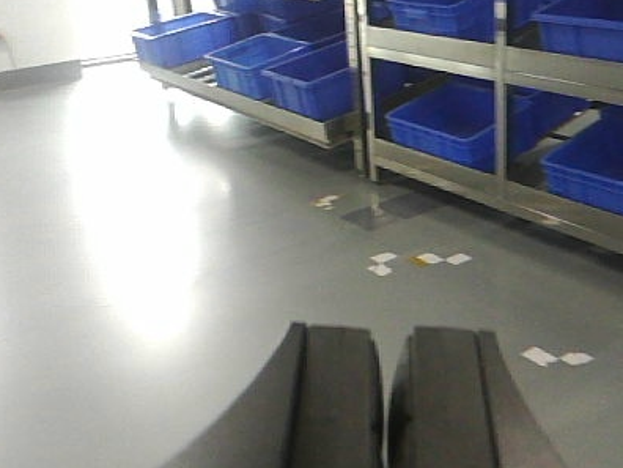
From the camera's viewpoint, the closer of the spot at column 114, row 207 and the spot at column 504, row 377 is the spot at column 504, row 377.
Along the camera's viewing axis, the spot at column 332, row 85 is 282 centimetres out.
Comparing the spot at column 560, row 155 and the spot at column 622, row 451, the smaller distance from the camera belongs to the spot at column 622, row 451.
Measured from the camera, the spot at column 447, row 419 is 9 centimetres away.
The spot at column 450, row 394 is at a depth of 9 centimetres.
